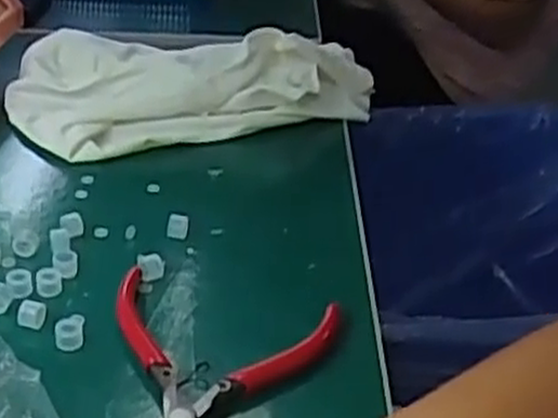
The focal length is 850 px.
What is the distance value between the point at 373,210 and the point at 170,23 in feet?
1.175

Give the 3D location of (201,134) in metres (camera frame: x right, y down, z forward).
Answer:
(-0.049, -0.047, 0.535)

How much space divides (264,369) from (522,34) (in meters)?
0.840

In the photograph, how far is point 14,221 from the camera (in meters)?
0.428

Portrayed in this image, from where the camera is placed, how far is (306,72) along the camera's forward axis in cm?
55.8

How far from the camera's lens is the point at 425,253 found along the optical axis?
101.5 cm

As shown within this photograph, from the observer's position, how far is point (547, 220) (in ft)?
3.401

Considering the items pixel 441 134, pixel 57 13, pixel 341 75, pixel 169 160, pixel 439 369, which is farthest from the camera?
pixel 441 134

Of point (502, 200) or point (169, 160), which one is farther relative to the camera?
point (502, 200)

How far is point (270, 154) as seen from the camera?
1.803 ft

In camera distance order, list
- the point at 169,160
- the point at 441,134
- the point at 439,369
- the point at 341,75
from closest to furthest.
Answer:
the point at 169,160 < the point at 341,75 < the point at 439,369 < the point at 441,134

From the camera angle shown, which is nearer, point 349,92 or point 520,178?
point 349,92

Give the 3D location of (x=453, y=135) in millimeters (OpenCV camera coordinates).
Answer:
(191, -82, 996)

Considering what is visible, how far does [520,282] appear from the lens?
105.1 cm

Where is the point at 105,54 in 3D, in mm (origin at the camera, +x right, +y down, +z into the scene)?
(-118, -106, 573)

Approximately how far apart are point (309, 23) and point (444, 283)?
495mm

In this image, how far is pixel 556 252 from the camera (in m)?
1.051

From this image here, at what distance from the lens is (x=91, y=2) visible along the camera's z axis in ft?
2.423

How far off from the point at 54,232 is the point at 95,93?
0.150m

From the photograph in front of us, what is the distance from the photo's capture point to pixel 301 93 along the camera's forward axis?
549mm

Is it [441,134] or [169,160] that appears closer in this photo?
[169,160]

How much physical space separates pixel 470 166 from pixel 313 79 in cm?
48.4

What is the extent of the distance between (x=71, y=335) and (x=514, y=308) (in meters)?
0.783
